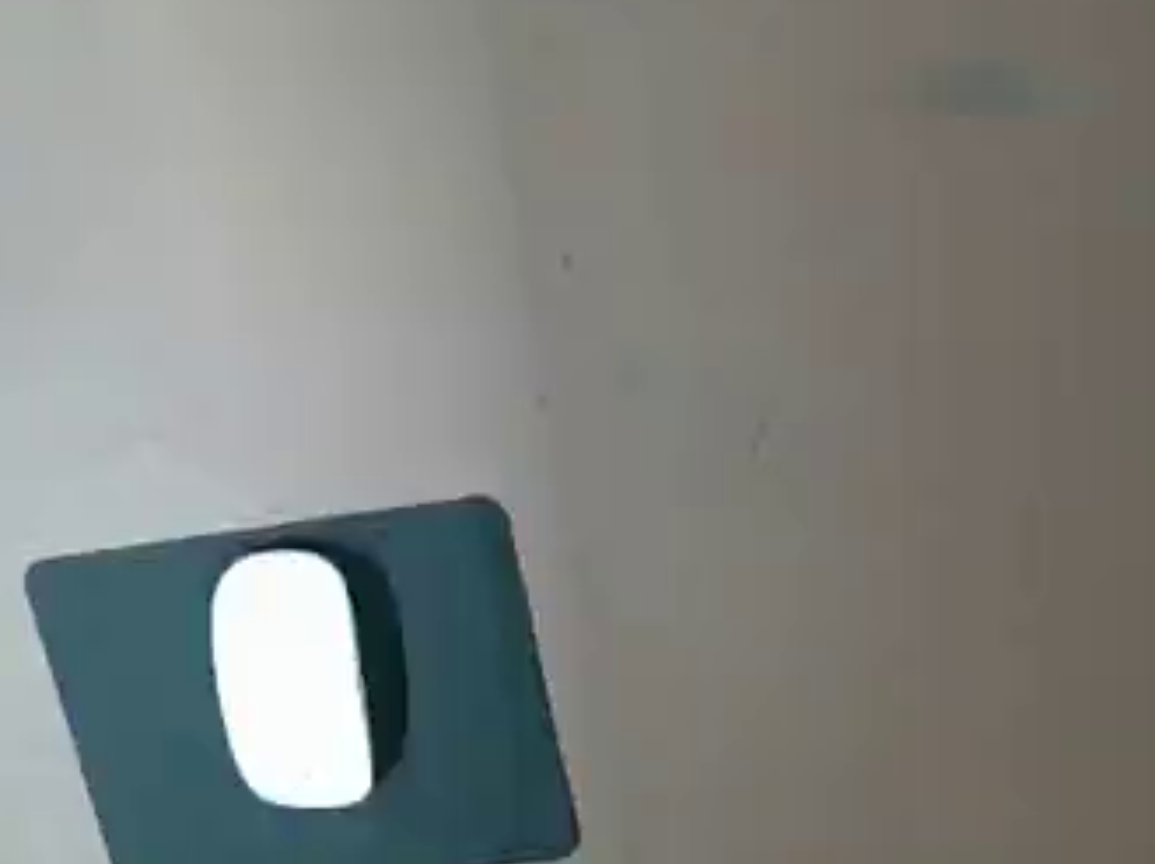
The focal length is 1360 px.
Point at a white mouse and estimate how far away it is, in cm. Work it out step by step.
Location: (285, 634)
Opposite edges: (272, 552), (306, 805)
Size in the image = √((306 − 272)² + (805 − 552)²) = 255 px
True size ≈ 10.9 cm
Distance from the camera = focal length × true size ÷ size in the image = 1360 × 10.9 ÷ 255 = 58.1 cm
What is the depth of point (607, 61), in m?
0.494
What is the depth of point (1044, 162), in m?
0.494
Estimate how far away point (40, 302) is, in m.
0.530
